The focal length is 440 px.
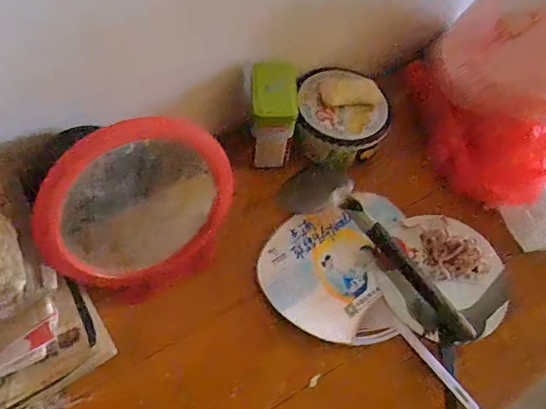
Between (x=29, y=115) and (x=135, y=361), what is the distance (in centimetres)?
55.2

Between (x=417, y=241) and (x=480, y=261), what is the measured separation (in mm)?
83

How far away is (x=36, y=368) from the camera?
458 millimetres

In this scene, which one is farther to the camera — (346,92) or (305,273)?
(346,92)

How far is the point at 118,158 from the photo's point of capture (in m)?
0.416

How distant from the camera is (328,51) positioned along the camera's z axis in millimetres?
879

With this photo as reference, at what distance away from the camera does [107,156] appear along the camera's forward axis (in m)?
0.409

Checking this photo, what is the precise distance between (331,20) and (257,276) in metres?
0.569

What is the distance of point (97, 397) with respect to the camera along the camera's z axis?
48.3cm

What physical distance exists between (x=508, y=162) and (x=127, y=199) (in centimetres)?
52.5

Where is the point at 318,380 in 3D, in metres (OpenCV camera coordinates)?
(0.052, 0.203, 0.507)

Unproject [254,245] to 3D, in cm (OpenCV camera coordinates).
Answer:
(-2.4, 5.3, 57.3)

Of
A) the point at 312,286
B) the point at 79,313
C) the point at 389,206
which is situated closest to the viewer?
the point at 79,313

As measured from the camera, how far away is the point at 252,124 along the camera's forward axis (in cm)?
57.6

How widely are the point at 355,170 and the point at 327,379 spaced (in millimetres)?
286

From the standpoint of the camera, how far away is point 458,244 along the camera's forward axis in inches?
22.95

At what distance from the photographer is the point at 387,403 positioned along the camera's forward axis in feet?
1.643

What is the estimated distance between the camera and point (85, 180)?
1.336 feet

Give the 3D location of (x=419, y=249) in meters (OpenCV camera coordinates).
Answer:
(0.200, 0.061, 0.597)

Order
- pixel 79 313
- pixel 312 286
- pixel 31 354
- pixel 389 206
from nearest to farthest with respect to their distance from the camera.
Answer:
pixel 31 354 < pixel 79 313 < pixel 312 286 < pixel 389 206

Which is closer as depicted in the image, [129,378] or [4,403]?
[4,403]

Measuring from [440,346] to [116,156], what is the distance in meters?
0.432

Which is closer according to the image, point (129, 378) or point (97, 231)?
point (97, 231)
